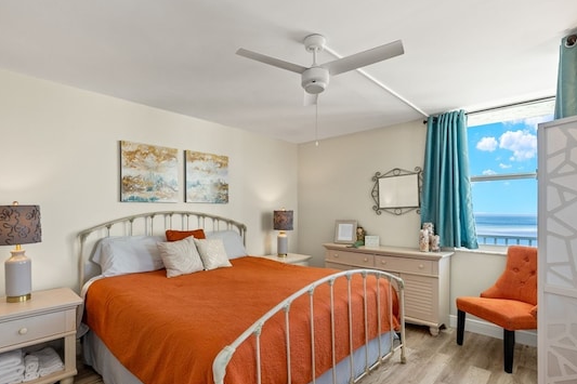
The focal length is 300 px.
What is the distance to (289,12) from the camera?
180cm

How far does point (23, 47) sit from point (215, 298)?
2247mm

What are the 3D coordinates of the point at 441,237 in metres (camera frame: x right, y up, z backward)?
(1.77, -0.54, -3.60)

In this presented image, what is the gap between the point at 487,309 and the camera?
9.09 feet

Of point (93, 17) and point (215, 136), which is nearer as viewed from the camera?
point (93, 17)

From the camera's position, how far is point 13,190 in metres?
2.38

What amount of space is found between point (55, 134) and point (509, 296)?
4.58 metres

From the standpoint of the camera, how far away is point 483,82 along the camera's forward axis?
289 cm

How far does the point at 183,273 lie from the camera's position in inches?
109

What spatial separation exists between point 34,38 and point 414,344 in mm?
4103

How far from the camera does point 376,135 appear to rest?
4.35m

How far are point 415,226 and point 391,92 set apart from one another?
5.88 ft

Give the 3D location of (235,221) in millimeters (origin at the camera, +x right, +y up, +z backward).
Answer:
(-746, -414, -4124)

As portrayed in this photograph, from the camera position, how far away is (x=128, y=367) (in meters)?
1.75

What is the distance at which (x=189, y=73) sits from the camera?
8.31 ft

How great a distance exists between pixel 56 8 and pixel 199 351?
2035mm

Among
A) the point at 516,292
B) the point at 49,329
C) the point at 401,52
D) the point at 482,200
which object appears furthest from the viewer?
the point at 482,200

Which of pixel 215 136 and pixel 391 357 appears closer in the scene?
pixel 391 357

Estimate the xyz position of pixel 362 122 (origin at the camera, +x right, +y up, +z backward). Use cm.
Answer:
(95, 90, -406)

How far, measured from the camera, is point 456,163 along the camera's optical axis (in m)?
3.55

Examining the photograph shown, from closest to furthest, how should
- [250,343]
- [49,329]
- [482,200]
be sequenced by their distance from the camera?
1. [250,343]
2. [49,329]
3. [482,200]

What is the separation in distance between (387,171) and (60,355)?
412 cm
